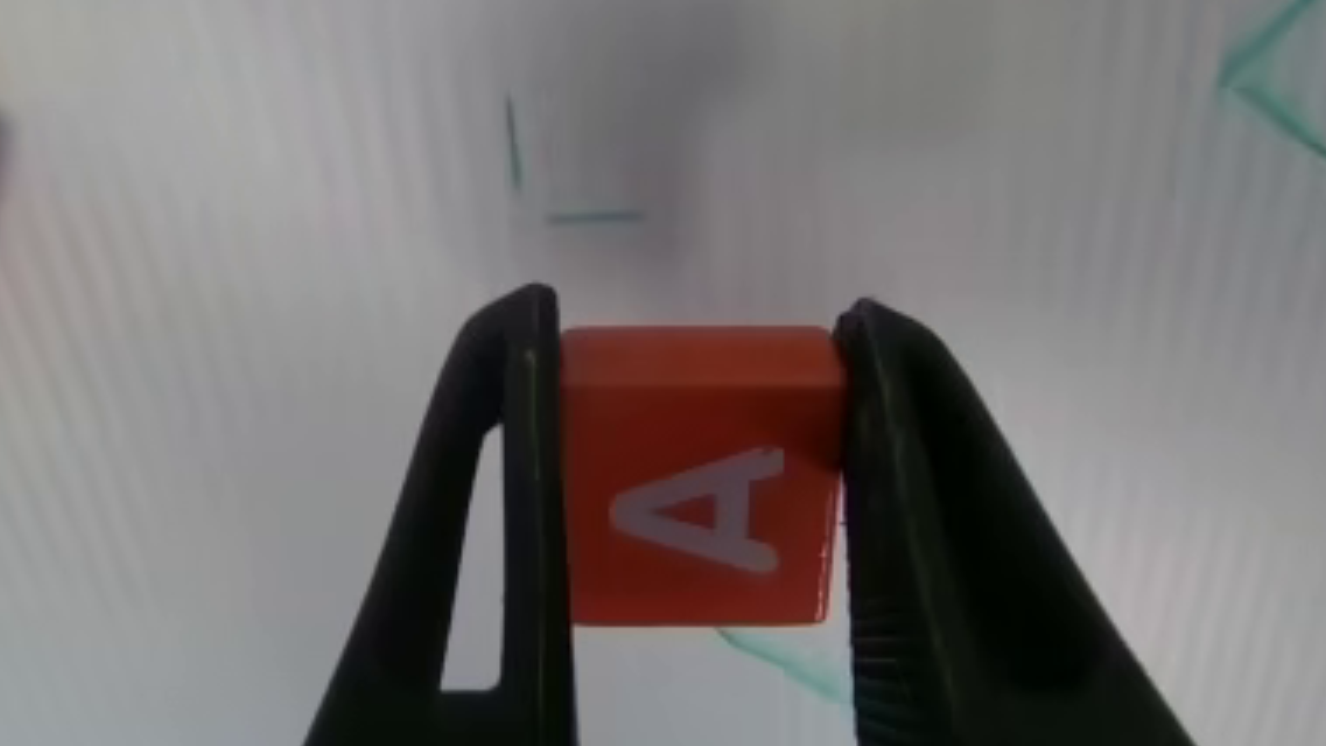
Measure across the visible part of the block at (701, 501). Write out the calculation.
Real span: about 3.2 cm
Edge pixels: (701, 327), (701, 625)
Span in the image = 625 - 327 = 298 px
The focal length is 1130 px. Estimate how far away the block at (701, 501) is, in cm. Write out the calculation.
Depth = focal length * real span / span in the image = 1130 * 3.2 / 298 = 12.1 cm
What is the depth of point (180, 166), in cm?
14.5
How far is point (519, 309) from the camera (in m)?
0.115
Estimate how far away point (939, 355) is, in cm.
10.7
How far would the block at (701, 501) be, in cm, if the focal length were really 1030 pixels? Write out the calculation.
Depth = focal length * real span / span in the image = 1030 * 3.2 / 298 = 11.1 cm
